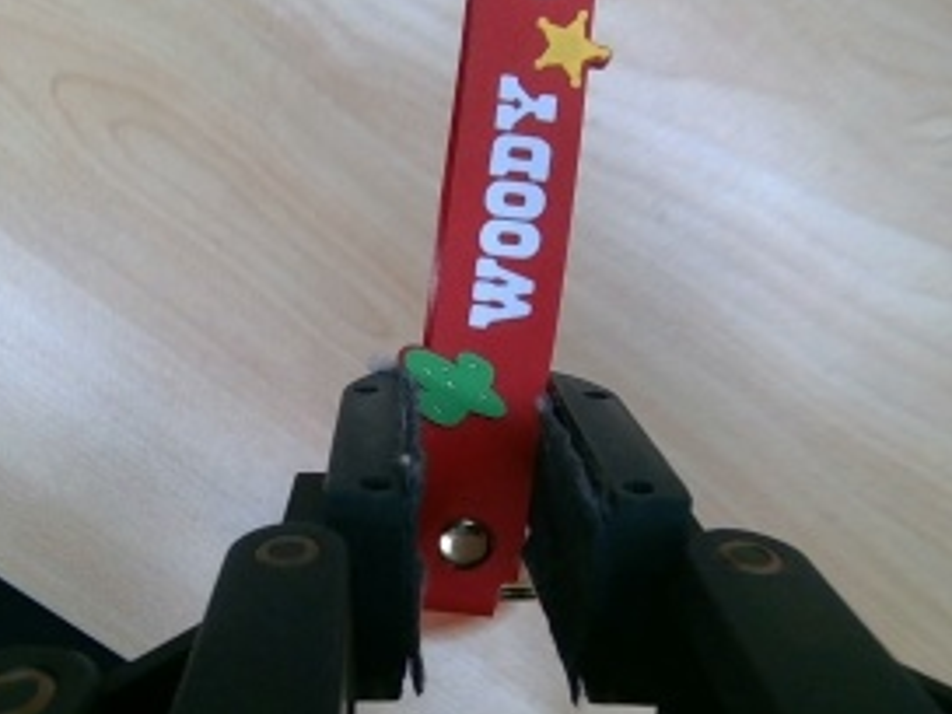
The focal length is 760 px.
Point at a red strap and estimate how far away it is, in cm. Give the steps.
Position in the image: (481, 362)
Opposite edges: (434, 286), (558, 307)
Apparent size = sqrt((558 - 434)^2 + (307 - 286)^2) = 126 px
Real size ≈ 1.5 cm
Distance = focal length * real size / apparent size = 760 * 1.5 / 126 = 9.0 cm
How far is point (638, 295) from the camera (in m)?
0.238
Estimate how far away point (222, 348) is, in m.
0.237
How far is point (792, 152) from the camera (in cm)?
23.4
